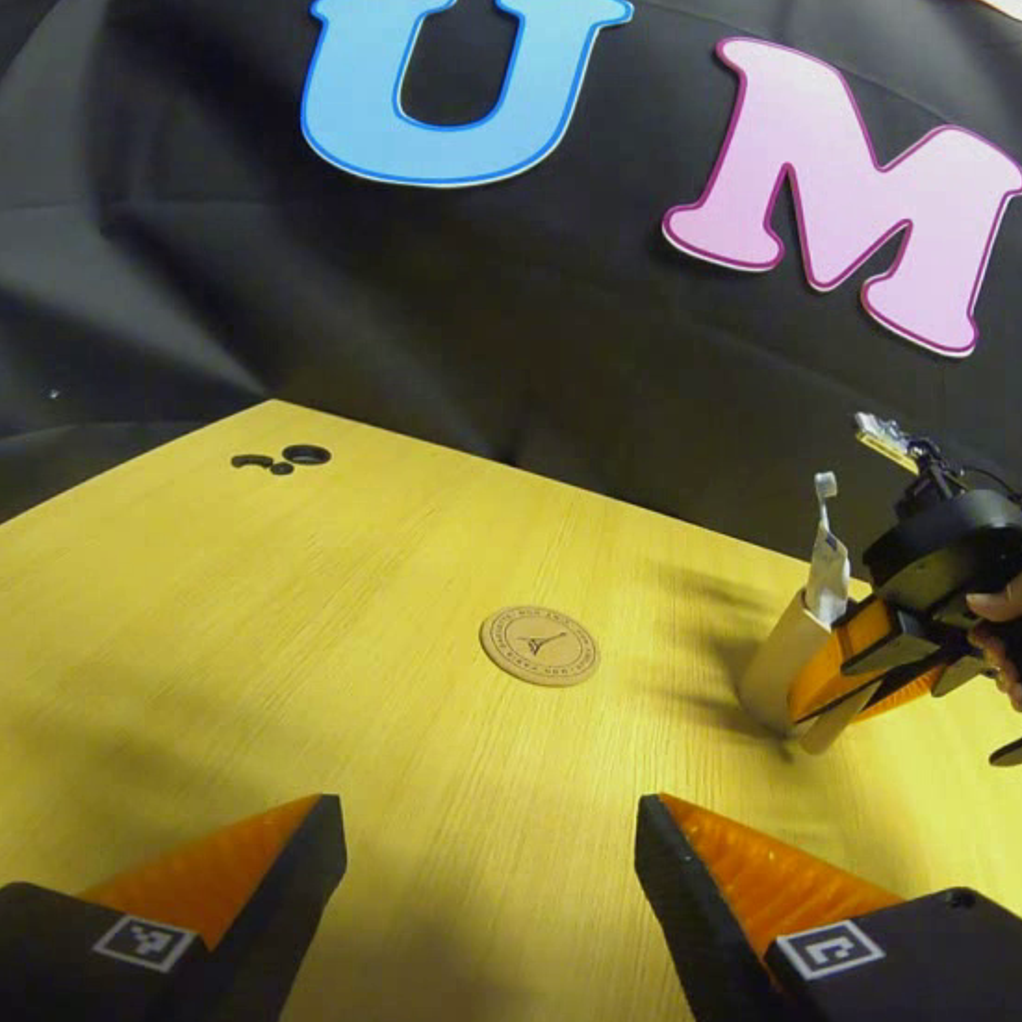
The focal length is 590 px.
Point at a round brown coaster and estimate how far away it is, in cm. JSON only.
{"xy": [538, 644], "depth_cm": 42.7}
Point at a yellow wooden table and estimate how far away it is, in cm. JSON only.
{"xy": [149, 644], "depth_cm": 32.8}
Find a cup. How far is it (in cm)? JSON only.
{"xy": [779, 666], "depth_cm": 39.2}
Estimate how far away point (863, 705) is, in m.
0.337
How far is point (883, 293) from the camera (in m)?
0.451
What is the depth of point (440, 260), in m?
0.543
